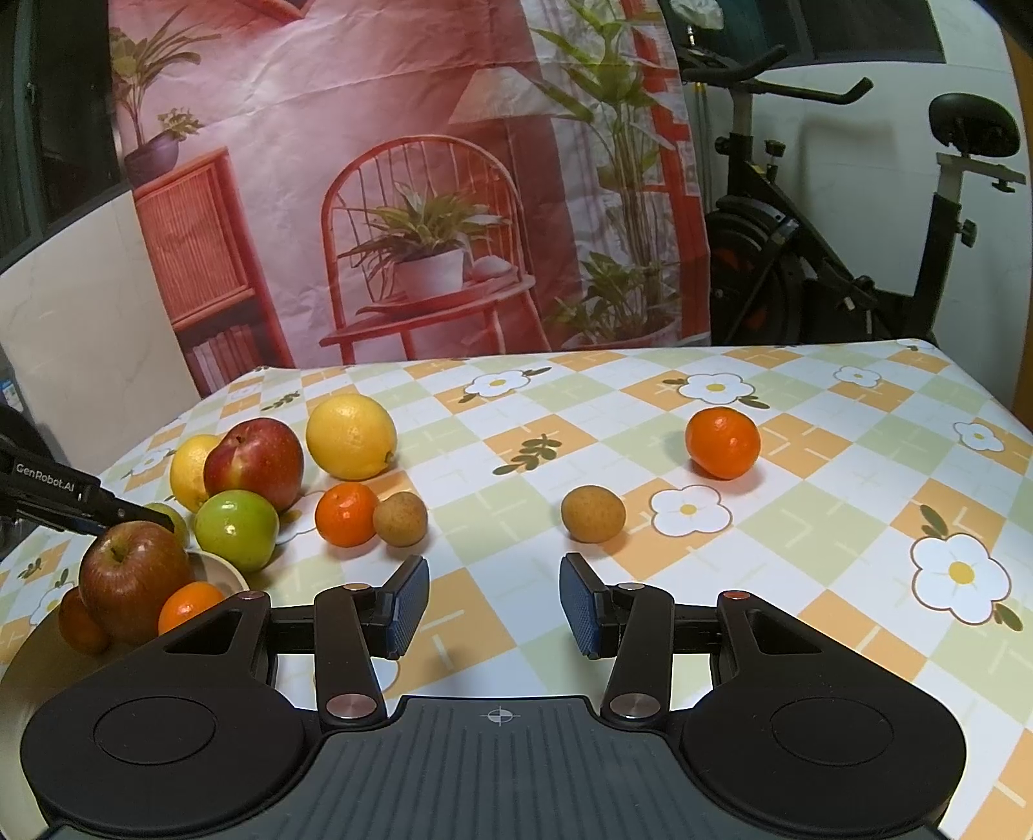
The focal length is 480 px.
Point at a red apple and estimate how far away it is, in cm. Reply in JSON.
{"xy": [259, 456], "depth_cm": 26.3}
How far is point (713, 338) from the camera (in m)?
1.28
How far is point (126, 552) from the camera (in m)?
0.18
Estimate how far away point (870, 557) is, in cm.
15.5
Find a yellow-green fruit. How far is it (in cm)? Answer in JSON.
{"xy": [593, 514], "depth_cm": 20.4}
